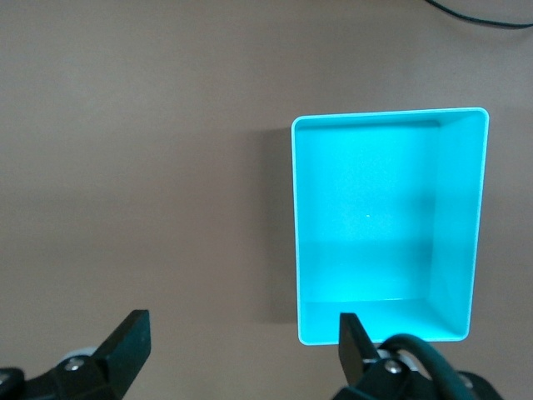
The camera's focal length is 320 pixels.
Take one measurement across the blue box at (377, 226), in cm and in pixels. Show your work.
Physical span ~ 25.5 cm
Opposite edges: (295, 229), (478, 223)
Span in pixels = sqrt((478 - 295)**2 + (229 - 223)**2) = 183 px
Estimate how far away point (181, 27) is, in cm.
47.1
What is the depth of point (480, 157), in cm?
40.5
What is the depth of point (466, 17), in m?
0.457
